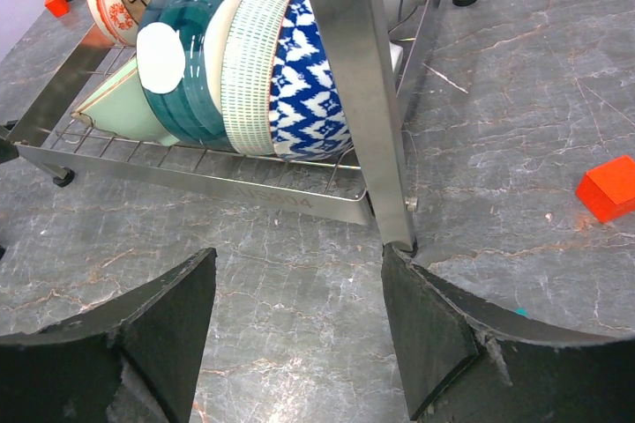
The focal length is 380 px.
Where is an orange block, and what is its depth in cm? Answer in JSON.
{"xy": [616, 189], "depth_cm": 21.3}
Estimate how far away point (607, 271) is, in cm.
21.7
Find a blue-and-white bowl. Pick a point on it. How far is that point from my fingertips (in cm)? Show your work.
Where the fingertips would meet: at (298, 255), depth ~ 15.0 cm
Blue-and-white bowl: at (310, 136), depth ~ 21.4 cm
Forward = object depth - fingertip depth = 21.4 - 15.0 = 6.4 cm
Right of the fingertips ~ 0.6 cm
Down from the fingertips ~ -6.0 cm
Straight-line distance = sqrt(forward**2 + right**2 + down**2) = sqrt(6.4**2 + 0.6**2 + (-6.0)**2) = 8.8 cm
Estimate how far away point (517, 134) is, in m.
0.276
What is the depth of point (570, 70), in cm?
28.6
